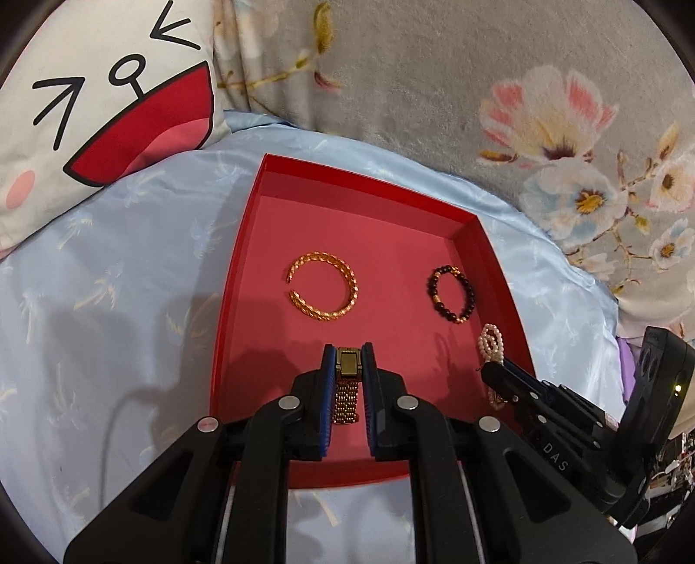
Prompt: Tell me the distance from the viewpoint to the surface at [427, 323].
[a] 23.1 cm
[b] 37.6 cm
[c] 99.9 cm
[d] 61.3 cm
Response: [a]

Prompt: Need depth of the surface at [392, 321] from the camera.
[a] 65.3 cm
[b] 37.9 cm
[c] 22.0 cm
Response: [c]

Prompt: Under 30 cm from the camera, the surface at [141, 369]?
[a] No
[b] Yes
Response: [b]

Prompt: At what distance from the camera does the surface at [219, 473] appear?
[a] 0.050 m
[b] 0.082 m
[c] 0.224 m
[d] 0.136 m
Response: [a]

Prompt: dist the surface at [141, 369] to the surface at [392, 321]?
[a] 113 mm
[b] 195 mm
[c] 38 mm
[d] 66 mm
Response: [b]

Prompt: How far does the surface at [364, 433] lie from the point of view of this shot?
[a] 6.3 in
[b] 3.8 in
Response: [a]

